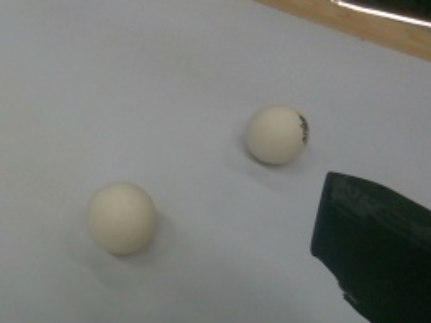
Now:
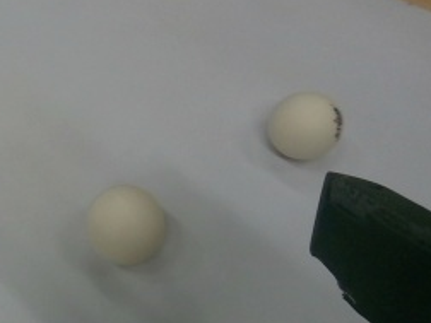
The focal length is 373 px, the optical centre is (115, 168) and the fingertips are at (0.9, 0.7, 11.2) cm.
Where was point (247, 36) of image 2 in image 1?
[222, 65]
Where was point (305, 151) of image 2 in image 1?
[278, 156]
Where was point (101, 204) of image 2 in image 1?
[101, 197]
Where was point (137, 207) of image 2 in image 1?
[134, 200]
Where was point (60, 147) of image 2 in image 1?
[59, 156]
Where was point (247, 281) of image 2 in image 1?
[236, 271]
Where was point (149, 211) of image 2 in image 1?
[144, 204]
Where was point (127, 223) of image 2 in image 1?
[125, 214]
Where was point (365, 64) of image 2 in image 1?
[327, 85]
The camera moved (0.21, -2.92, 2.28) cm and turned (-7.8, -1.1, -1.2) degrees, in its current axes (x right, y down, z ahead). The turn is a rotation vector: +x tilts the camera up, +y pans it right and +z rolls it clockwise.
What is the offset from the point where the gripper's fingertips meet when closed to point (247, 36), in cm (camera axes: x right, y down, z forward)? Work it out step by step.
Match in image 1: (222, 65)
Lens distortion: small
Corrected for the turn = (222, 65) rotated by (7.8, 1.1, 1.2) degrees = (238, 10)
Disparity in y = 10 - 36 = -26 px
Pixels from centre = 10 - 168 = -158 px
Depth = (focal length * move down - pixels from centre * move ahead) / disparity = (373 * (-2.92) - (-158) * 2.28) / (-26) = (-1089.16 - (-360.24)) / (-26) = -728.92 / (-26) = 28.0 cm
Right of the camera = (x - centre x) * depth / focal length = (247 - 115) * 28.0 / 373 = 9.9 cm
Down from the camera = (y - centre y) * depth / focal length = (36 - 168) * 28.0 / 373 = -9.9 cm
From the fingertips = (right, down, depth) - fingertips = (9.9, -9.9, 28.0) - (0.9, 0.7, 11.2) = (9.0, -10.6, 16.8) cm
If I closed now, would that point be between the fingertips? no
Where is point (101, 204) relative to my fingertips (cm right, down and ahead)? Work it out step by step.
Match in image 1: (101, 197)
Lens distortion: small
Corrected for the turn = (101, 197) rotated by (7.8, 1.1, 1.2) degrees = (108, 146)
Disparity in y = 146 - 204 = -58 px
Pixels from centre = 146 - 168 = -22 px
Depth = (focal length * move down - pixels from centre * move ahead) / disparity = (373 * (-2.92) - (-22) * 2.28) / (-58) = (-1089.16 - (-50.16)) / (-58) = -1039 / (-58) = 17.9 cm
Right of the camera = (x - centre x) * depth / focal length = (101 - 115) * 17.9 / 373 = -0.7 cm
Down from the camera = (y - centre y) * depth / focal length = (204 - 168) * 17.9 / 373 = 1.7 cm
From the fingertips = (right, down, depth) - fingertips = (-0.7, 1.7, 17.9) - (0.9, 0.7, 11.2) = (-1.6, 1.0, 6.7) cm
If I closed now, would that point be between the fingertips? no
